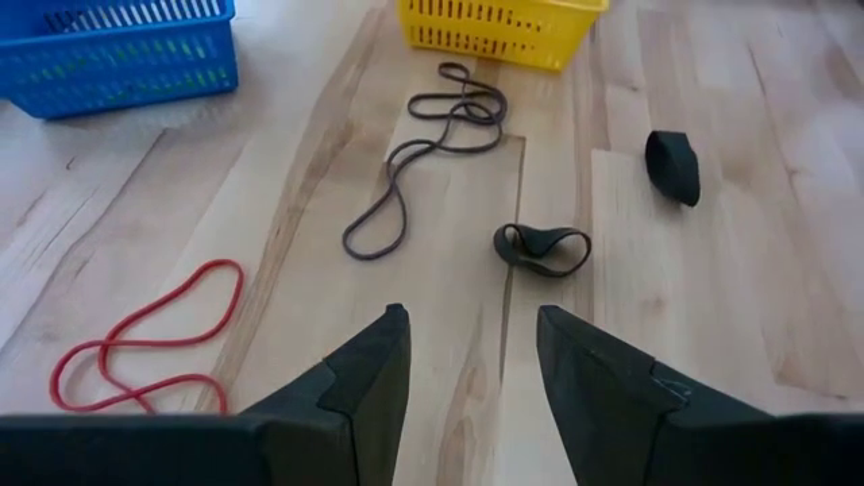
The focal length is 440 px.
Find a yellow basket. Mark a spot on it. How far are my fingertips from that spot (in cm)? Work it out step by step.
Where the fingertips would meet: at (476, 323), depth ≈ 11.0 cm
Yellow basket: at (527, 33), depth ≈ 30.7 cm
Ahead = object depth - fingertip depth = 30.7 - 11.0 = 19.7 cm
Right of the fingertips ≈ 5.4 cm
Down from the fingertips ≈ -17.0 cm
Straight-line distance = √(ahead² + right² + down²) = √(19.7² + 5.4² + (-17.0)²) = 26.6 cm
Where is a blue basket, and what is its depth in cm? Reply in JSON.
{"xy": [97, 54], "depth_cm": 24.7}
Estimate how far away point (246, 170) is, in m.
0.26
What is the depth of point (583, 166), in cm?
28.0
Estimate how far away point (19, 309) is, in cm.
20.7
